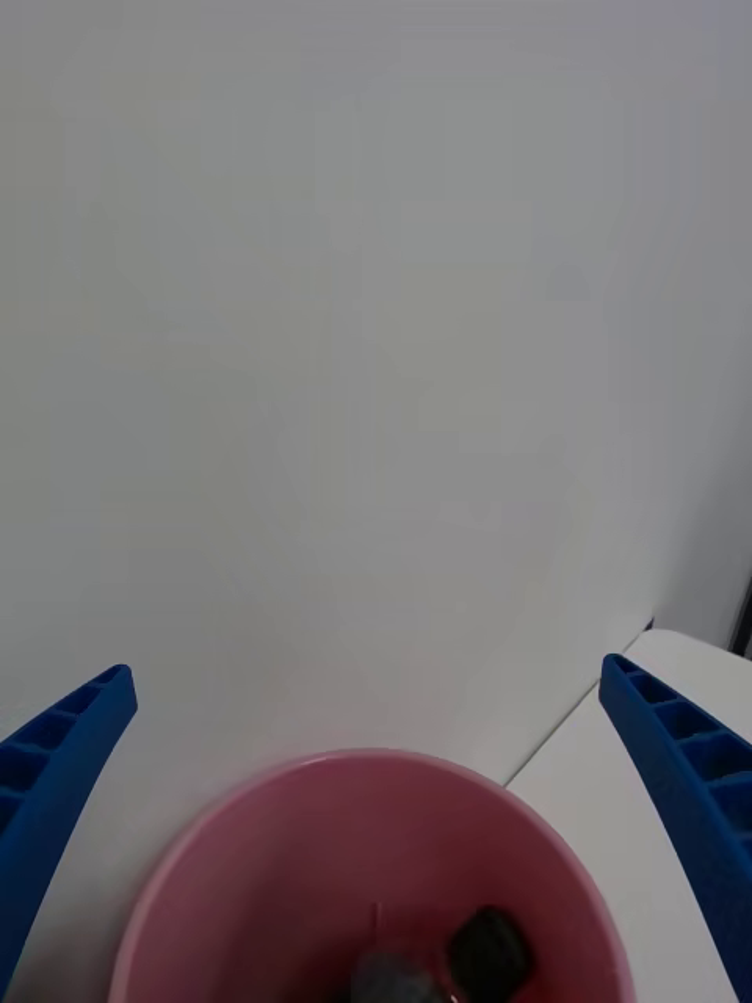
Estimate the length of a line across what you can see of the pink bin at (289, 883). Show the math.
Actual span ≈ 15.8 cm
Edges: (152, 876), (588, 876)
Span in the image = 588 - 152 = 436 px
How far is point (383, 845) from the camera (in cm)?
28.7
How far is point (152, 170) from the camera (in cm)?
15.6
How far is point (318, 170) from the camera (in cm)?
19.2
